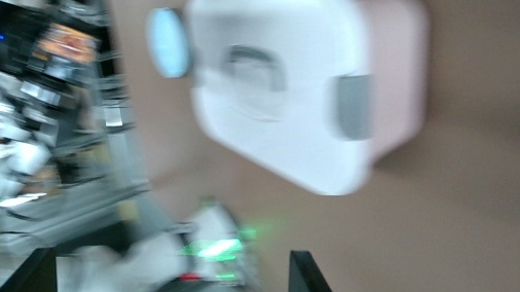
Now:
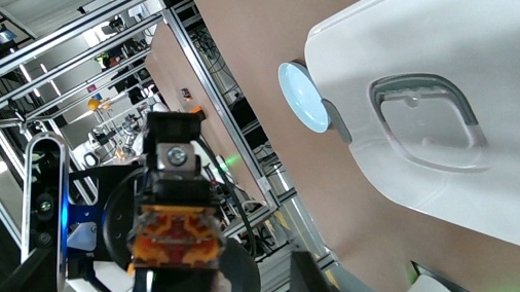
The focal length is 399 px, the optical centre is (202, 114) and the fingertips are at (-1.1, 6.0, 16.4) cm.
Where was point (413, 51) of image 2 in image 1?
[266, 33]
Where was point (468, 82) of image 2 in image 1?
[292, 63]
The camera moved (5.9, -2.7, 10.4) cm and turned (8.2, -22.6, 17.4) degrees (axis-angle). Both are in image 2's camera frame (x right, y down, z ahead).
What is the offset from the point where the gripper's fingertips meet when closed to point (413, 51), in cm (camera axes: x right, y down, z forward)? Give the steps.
In image 1: (266, 33)
Lens distortion: small
With the camera's turn undone = (266, 33) rotated by (-8.2, 22.6, -17.4) degrees = (418, 41)
Parallax in y = 41 - 51 = -10 px
Pixels from centre = 41 - 114 = -73 px
Depth = (focal length * move down - pixels from centre * move ahead) / parallax = (399 * (-2.7) - (-73) * 10.4) / (-10) = (-1077.3 - (-759.2)) / (-10) = -318.1 / (-10) = 31.8 cm
Right of the camera = (x - centre x) * depth / focal length = (413 - 202) * 31.8 / 399 = 16.8 cm
Down from the camera = (y - centre y) * depth / focal length = (51 - 114) * 31.8 / 399 = -5.0 cm
Offset = (right, down, depth) - fingertips = (16.8, -5.0, 31.8) - (-1.1, 6.0, 16.4) = (17.9, -11.0, 15.4) cm
Would closing now pinch that exact spot? no
